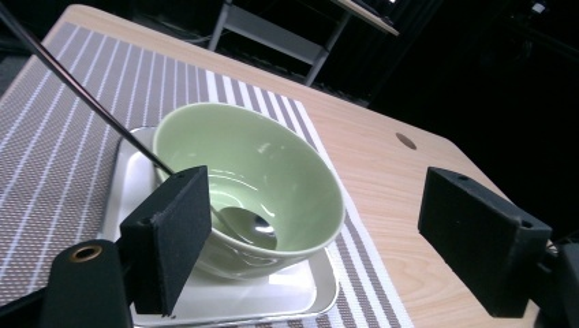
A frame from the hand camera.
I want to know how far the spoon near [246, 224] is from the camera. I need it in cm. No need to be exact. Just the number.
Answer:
20
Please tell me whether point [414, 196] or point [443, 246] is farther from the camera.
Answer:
point [414, 196]
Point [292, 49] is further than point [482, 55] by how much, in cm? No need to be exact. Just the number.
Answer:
53
